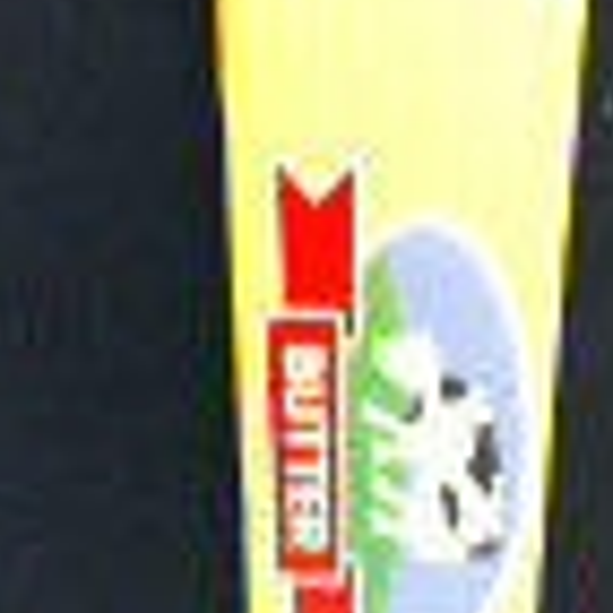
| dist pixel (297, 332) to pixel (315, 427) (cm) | 0.9 |
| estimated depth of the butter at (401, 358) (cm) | 10.5 |
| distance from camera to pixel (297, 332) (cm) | 10.5 |
